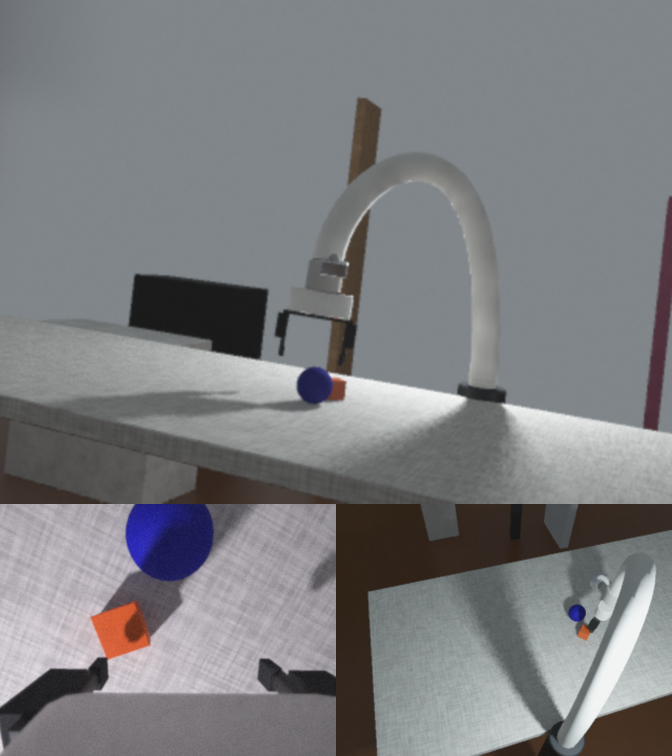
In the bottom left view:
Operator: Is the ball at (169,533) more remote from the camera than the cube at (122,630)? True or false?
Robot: False.
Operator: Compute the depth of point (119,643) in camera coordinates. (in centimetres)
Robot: The distance from the camera to point (119,643) is 16.7 centimetres.
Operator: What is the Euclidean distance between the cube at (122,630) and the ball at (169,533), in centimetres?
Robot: The 3D distance between the cube at (122,630) and the ball at (169,533) comes to 6.9 centimetres.
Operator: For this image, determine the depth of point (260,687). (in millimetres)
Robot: In this image, the depth of point (260,687) is roughly 212 millimetres.
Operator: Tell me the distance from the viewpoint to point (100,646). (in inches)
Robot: The range from the camera to point (100,646) is 7.8 inches.
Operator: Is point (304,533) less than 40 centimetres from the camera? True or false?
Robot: True.
